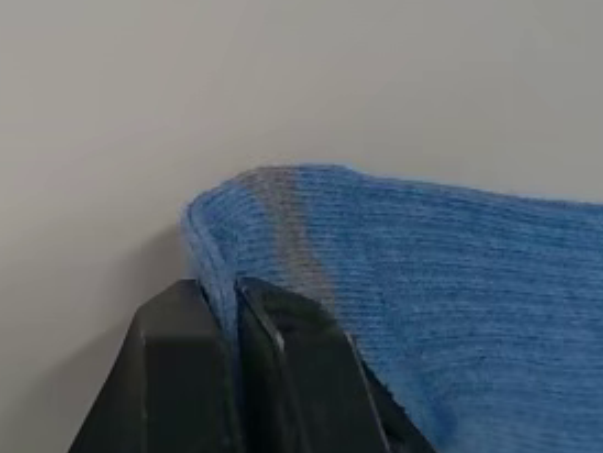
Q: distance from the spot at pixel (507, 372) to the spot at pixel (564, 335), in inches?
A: 0.5 in
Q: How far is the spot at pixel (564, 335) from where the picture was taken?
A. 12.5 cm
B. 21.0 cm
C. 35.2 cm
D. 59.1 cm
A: A. 12.5 cm
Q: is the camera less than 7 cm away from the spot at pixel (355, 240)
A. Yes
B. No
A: B. No
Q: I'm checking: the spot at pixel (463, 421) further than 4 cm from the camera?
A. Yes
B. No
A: A. Yes
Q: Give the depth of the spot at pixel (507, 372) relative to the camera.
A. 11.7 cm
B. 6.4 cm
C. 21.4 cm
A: A. 11.7 cm
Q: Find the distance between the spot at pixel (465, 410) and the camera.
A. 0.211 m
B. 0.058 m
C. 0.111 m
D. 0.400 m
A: C. 0.111 m
